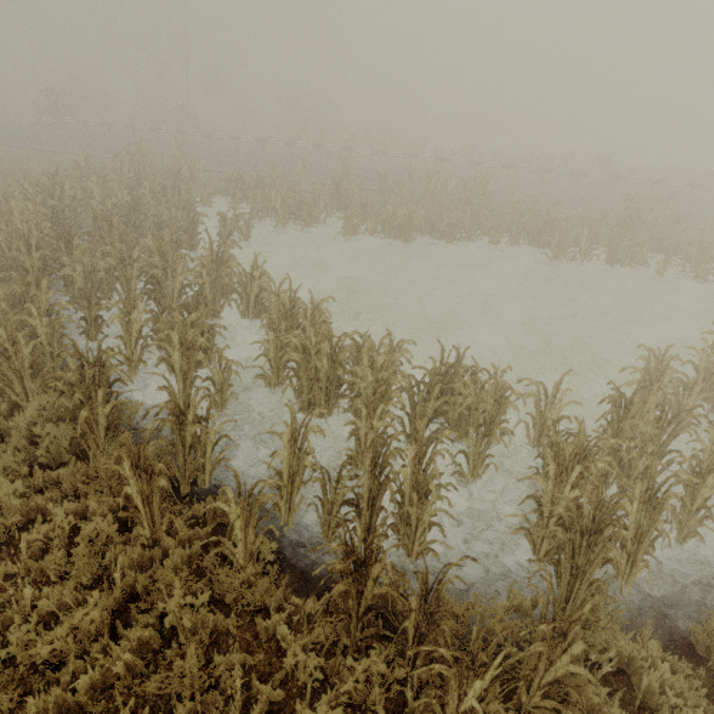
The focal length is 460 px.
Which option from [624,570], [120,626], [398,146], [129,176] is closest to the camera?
[120,626]

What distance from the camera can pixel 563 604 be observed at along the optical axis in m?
4.80

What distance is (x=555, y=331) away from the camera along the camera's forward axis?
12406 millimetres

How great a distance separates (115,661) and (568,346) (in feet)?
36.1

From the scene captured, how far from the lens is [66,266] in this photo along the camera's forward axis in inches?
382

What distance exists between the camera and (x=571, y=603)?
5.03 m

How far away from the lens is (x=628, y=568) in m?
5.60

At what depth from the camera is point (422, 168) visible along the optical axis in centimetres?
2913

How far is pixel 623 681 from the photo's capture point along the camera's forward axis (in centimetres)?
476

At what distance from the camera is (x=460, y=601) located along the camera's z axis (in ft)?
17.8

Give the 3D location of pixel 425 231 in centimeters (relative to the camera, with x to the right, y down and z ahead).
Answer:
(264, -487, 1724)

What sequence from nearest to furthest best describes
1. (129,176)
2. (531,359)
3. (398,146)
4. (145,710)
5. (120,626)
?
(145,710), (120,626), (531,359), (129,176), (398,146)

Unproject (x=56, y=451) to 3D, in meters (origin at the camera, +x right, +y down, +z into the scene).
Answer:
(-4.18, 1.29, 6.46)

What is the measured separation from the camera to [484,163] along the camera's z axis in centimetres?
2721

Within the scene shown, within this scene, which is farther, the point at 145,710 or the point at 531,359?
the point at 531,359

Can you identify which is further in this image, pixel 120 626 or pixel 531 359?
pixel 531 359

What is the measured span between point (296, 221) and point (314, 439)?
12.0 meters

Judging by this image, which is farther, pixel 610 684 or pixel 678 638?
pixel 678 638

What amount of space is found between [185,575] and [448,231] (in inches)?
563
